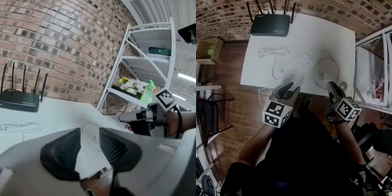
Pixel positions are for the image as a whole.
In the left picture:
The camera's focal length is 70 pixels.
* **the point at x=49, y=50 depth value:** 383 mm.
* **distant one of the point at x=55, y=77, the point at x=110, y=104:** The point at x=110, y=104.
* **farther one between the point at x=110, y=94 and the point at x=79, y=120:** The point at x=110, y=94.
* **the point at x=79, y=120 / the point at x=109, y=48 distance:** 804 mm.
* **sensor-to-point at x=109, y=48 distance:** 698 mm.
* **the point at x=28, y=62 depth (from camera):** 317 mm.
